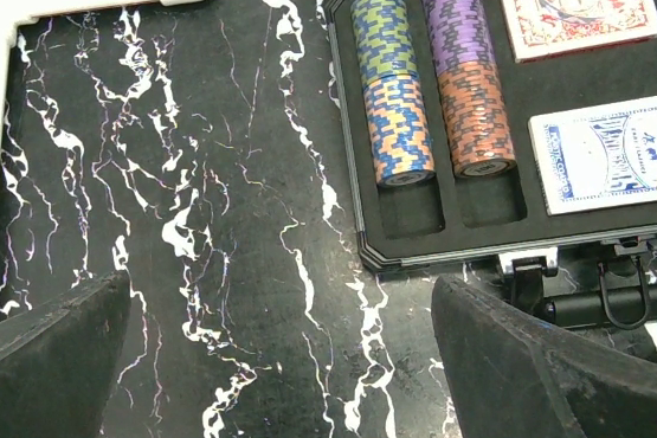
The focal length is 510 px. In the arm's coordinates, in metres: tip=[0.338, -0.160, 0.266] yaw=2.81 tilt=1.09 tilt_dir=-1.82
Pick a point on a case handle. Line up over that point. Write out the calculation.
Case handle: at (623, 296)
Going straight down, the gripper lands at: (334, 314)
Offset right in the image ≈ 0.191 m
Offset up in the image ≈ 0.010 m
Image right, in the arm's axes = (cos(yaw), sin(yaw)) = (cos(2.81), sin(2.81)) = (-0.946, 0.326)
Image up, in the arm's axes = (-sin(yaw), cos(yaw)) = (-0.326, -0.946)
Move = offset right × image right + offset up × image up = 0.191 × (-0.946, 0.326) + 0.010 × (-0.326, -0.946) = (-0.184, 0.053) m
Goal = tip + move = (0.338, -0.160) + (-0.184, 0.053) = (0.154, -0.107) m
Length of the move = √((-0.184)² + 0.053²) = 0.191 m
Already lined up (within 0.02 m)? 0.191 ≥ 0.02, so no
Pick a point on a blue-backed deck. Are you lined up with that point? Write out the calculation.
Blue-backed deck: at (617, 150)
Going straight down, the gripper lands at: (334, 314)
Offset right in the image ≈ 0.182 m
Offset up in the image ≈ 0.098 m
Image right, in the arm's axes = (cos(yaw), sin(yaw)) = (cos(2.81), sin(2.81)) = (-0.946, 0.326)
Image up, in the arm's axes = (-sin(yaw), cos(yaw)) = (-0.326, -0.946)
Move = offset right × image right + offset up × image up = 0.182 × (-0.946, 0.326) + 0.098 × (-0.326, -0.946) = (-0.204, -0.033) m
Goal = tip + move = (0.338, -0.160) + (-0.204, -0.033) = (0.134, -0.193) m
Length of the move = √((-0.204)² + (-0.033)²) = 0.207 m
Lined up (within 0.02 m)? 0.207 ≥ 0.02, so no
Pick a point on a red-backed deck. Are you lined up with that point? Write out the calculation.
Red-backed deck: at (578, 1)
Going straight down, the gripper lands at: (334, 314)
Offset right in the image ≈ 0.169 m
Offset up in the image ≈ 0.200 m
Image right, in the arm's axes = (cos(yaw), sin(yaw)) = (cos(2.81), sin(2.81)) = (-0.946, 0.326)
Image up, in the arm's axes = (-sin(yaw), cos(yaw)) = (-0.326, -0.946)
Move = offset right × image right + offset up × image up = 0.169 × (-0.946, 0.326) + 0.200 × (-0.326, -0.946) = (-0.225, -0.134) m
Goal = tip + move = (0.338, -0.160) + (-0.225, -0.134) = (0.113, -0.294) m
Length of the move = √((-0.225)² + (-0.134)²) = 0.262 m
Lined up (within 0.02 m)? 0.262 ≥ 0.02, so no
